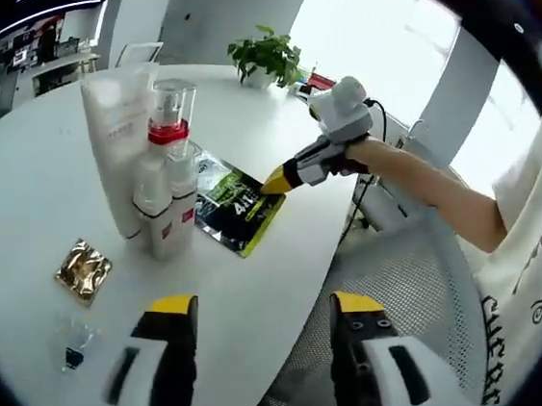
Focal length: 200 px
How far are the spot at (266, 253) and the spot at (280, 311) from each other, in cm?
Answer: Estimated: 7.7 cm.
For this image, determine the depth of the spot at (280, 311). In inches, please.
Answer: 8.0 in or so.
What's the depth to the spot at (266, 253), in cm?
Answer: About 25.3 cm.
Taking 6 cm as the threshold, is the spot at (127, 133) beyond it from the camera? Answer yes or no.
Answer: yes
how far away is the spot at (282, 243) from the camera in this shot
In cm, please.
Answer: That's 27.3 cm.
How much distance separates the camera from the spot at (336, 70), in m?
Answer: The depth is 1.918 m.
